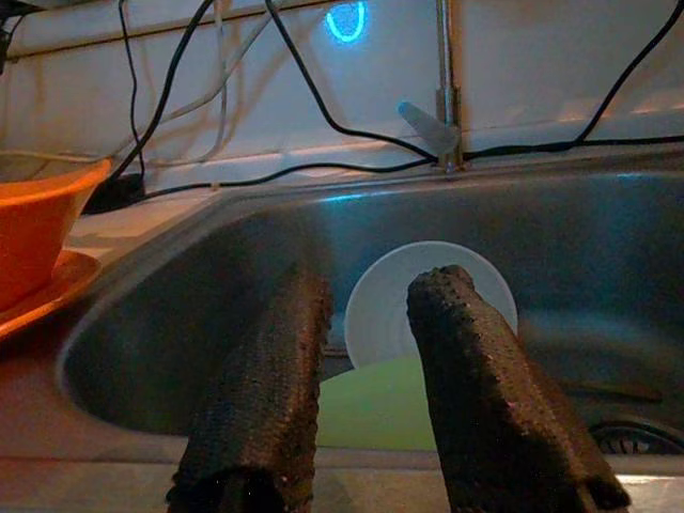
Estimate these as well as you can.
Of the spot at (x=663, y=496) and the spot at (x=118, y=437), the camera is farther from the spot at (x=118, y=437).
Taking depth into account, the spot at (x=197, y=267) and the spot at (x=663, y=496) are 13.6 in apart.
Of the spot at (x=363, y=148) and the spot at (x=150, y=444), the more distant from the viewpoint is the spot at (x=363, y=148).
Relative to the camera, the spot at (x=506, y=107) sits at a depth of 19.7 in.
